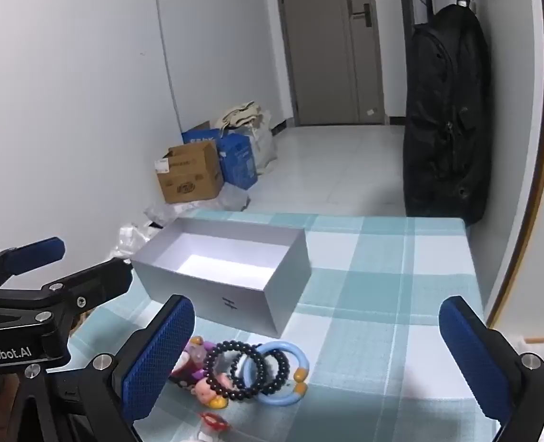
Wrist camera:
Input: Need depth of the spot at pixel x=175, y=30 from the camera.
Output: 1.264 meters
Input: How far off is the spot at pixel x=377, y=213 from the spot at pixel x=541, y=182?
Output: 0.924 meters
Input: How far are the spot at pixel x=358, y=60 and the spot at pixel x=131, y=146 from each other?
Output: 1.924 meters
Input: The spot at pixel x=131, y=146 and the spot at pixel x=358, y=60: how much farther off is the second one?
Output: 0.936 meters
Input: Tell me how far into the scene the spot at pixel x=541, y=182 sits, measured from the camera.
Output: 0.259 meters
